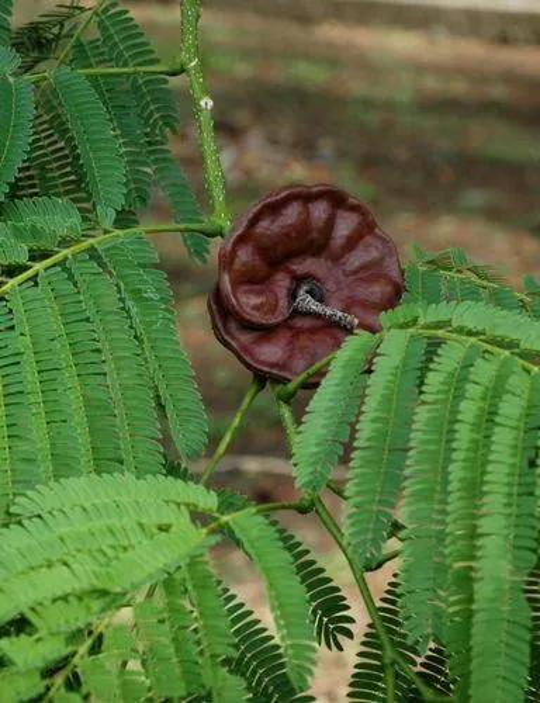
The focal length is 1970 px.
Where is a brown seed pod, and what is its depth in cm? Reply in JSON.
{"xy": [301, 279], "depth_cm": 75.6}
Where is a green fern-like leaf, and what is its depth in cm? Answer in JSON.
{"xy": [468, 504], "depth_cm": 62.4}
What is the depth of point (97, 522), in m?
0.605
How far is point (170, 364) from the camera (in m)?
0.713
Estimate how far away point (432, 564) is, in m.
0.626
